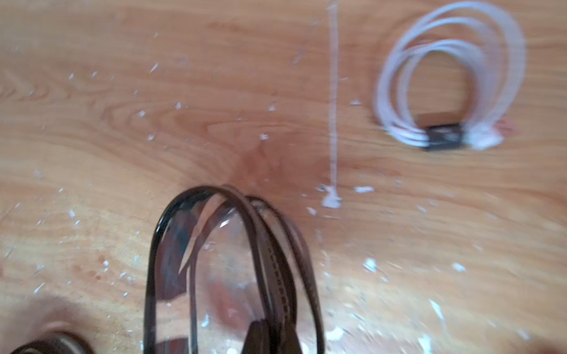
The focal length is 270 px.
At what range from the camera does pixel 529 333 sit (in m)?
0.15

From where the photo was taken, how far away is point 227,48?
18.7 centimetres

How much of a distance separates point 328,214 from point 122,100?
6.31 inches

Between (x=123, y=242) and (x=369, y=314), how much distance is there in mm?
162

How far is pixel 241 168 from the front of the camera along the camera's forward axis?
0.18 meters

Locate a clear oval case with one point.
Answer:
(218, 269)

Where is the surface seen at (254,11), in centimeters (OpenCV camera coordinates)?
(-2.0, -10.7, 18.8)

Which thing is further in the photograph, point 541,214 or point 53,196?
point 53,196

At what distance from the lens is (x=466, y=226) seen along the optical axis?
16.0 centimetres

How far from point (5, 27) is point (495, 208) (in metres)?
0.36

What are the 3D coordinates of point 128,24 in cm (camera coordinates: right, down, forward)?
(-11.2, -10.3, 19.6)

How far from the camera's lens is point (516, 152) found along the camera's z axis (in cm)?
16.3

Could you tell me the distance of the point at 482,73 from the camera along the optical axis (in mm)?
170

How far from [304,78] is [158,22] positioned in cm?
11.2

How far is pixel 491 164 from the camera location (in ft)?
0.54

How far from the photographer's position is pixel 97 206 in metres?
0.18

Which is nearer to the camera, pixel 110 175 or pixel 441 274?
pixel 441 274
